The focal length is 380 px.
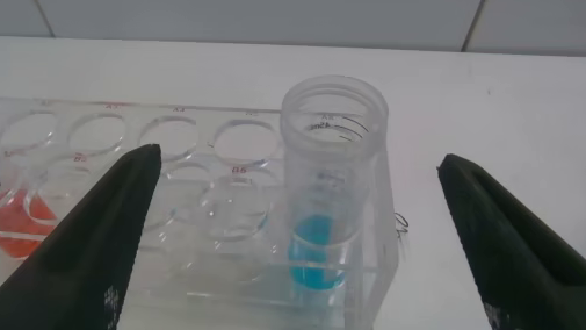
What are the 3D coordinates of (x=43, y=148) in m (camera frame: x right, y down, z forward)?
(-0.116, -0.008, 0.167)

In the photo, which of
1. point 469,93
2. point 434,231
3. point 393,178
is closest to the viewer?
point 434,231

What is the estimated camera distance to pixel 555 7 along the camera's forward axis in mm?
320

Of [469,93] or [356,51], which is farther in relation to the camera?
[356,51]

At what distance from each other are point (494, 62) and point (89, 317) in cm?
36.7

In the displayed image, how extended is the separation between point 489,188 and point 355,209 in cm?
4.7

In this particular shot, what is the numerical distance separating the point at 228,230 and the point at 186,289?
0.127 ft

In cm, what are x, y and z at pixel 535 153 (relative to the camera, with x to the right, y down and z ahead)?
(16.7, -0.7, 27.0)

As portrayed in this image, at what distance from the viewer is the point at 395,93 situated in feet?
1.029

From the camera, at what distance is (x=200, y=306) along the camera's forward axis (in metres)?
0.193

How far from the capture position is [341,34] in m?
0.349

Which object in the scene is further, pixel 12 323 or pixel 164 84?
pixel 164 84

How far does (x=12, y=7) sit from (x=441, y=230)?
16.67 inches

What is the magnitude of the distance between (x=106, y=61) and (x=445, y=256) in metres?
0.327

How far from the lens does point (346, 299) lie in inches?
7.73

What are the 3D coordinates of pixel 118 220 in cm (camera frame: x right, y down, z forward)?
(-4.1, 1.3, 8.5)

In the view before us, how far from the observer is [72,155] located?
0.546ft

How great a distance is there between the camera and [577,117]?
0.295m

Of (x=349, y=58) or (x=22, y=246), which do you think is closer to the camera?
(x=22, y=246)

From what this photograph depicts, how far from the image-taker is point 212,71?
0.334m

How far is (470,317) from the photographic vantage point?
0.631ft

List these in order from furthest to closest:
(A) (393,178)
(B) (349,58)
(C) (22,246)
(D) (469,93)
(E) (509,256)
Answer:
(B) (349,58) > (D) (469,93) > (A) (393,178) > (C) (22,246) > (E) (509,256)

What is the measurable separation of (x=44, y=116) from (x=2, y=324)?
0.156 meters
